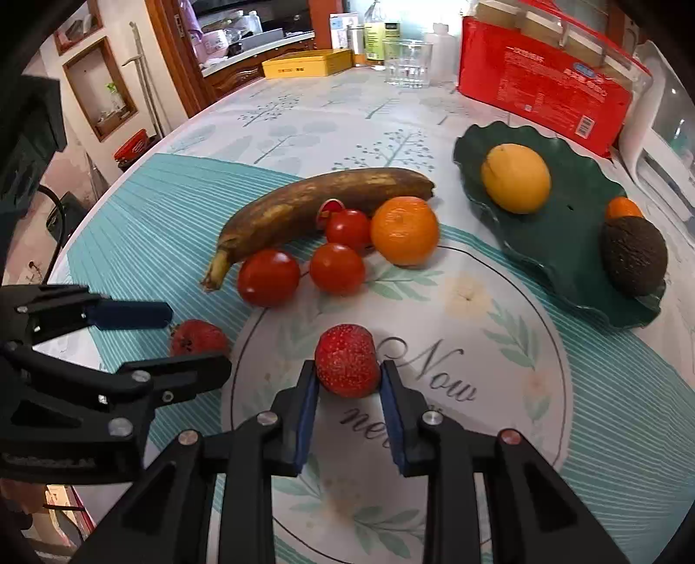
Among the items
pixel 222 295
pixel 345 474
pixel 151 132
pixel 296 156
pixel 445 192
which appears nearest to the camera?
pixel 345 474

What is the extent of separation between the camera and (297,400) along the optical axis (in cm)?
8.8

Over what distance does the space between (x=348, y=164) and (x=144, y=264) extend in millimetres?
204

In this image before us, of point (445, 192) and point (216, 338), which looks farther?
point (445, 192)

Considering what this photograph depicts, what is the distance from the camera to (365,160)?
0.705 ft

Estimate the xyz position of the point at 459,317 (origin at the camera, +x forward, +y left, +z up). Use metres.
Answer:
(0.140, -0.062, -0.011)

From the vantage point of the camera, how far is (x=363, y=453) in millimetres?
112

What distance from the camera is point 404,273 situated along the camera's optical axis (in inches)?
6.15

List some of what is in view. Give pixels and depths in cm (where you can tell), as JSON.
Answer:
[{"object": "round printed mat", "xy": [500, 347], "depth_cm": 12.9}, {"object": "dark green leaf-shaped plate", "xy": [560, 234], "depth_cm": 15.5}, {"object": "red package", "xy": [543, 83]}, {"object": "yellow box", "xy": [309, 63]}, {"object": "lemon", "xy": [516, 178], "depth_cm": 13.6}, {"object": "glass", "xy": [408, 63]}]

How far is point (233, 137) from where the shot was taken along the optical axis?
274 millimetres

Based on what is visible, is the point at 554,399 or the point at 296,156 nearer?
the point at 554,399

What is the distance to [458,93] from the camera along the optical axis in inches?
12.35

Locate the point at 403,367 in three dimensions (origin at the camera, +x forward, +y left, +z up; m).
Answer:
(0.130, -0.028, -0.035)

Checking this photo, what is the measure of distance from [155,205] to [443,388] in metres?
0.322

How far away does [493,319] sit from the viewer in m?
0.138

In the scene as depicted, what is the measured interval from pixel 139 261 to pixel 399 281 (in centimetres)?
22.7

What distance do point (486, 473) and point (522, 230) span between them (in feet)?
0.523

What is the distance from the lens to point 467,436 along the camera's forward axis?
0.220ft
